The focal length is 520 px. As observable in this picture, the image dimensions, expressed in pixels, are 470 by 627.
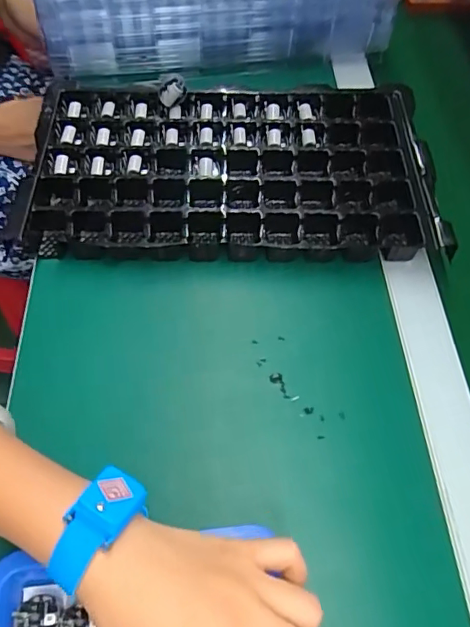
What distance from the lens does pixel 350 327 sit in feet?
1.347

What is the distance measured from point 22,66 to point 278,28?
37.9 centimetres

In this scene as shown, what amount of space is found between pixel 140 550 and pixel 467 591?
7.86 inches

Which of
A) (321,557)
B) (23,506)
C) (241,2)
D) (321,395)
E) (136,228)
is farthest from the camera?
(241,2)

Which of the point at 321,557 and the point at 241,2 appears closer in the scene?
the point at 321,557

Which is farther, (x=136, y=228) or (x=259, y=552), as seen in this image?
(x=136, y=228)

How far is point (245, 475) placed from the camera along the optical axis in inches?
14.53

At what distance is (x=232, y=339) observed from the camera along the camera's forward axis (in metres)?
0.410

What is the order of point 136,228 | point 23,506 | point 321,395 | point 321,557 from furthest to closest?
point 136,228 > point 321,395 > point 321,557 > point 23,506

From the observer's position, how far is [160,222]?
0.443m

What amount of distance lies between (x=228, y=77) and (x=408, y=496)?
17.81 inches

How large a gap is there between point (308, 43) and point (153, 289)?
0.354 m

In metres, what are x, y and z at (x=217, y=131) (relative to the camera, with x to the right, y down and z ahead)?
(-0.017, -0.177, 0.491)

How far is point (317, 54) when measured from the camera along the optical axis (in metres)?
0.581

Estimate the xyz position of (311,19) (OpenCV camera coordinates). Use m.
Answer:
(0.082, -0.316, 0.540)

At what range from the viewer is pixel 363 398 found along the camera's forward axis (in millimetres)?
381

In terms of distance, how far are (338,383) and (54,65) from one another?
0.423m

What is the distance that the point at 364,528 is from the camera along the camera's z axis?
0.349 m

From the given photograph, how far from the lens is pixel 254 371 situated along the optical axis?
0.396m

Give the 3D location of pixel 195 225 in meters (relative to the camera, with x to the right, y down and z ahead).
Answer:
(-0.035, -0.077, 0.447)

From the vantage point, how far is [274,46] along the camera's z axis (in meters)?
0.553

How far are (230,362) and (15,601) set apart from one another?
20.2cm

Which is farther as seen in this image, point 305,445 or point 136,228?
point 136,228
